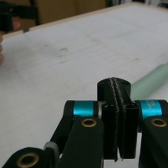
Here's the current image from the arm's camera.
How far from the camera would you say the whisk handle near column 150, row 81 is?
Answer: That's 236 millimetres.
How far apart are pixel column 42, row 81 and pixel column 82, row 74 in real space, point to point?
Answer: ~65 millimetres
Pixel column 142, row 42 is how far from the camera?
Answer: Estimated at 371 millimetres.
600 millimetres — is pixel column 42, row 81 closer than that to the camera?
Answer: yes
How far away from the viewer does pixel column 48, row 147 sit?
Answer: Estimated at 62 millimetres.
